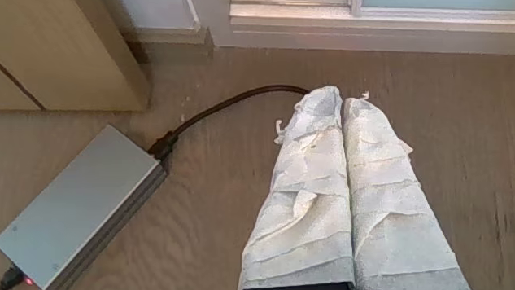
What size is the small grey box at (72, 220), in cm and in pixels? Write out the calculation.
Real size ≈ 20.7 cm
Edges: (23, 272), (141, 150)
Size in pixels = √((141 − 23)² + (272 − 150)²) = 170 px
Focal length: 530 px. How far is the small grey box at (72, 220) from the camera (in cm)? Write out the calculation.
Depth = focal length × real size / size in pixels = 530 × 20.7 / 170 = 64.5 cm
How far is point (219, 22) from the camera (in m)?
0.796
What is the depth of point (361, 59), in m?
0.834
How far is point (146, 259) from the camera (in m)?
0.710
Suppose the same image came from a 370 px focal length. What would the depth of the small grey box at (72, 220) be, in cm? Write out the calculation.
Depth = focal length × real size / size in pixels = 370 × 20.7 / 170 = 45.1 cm
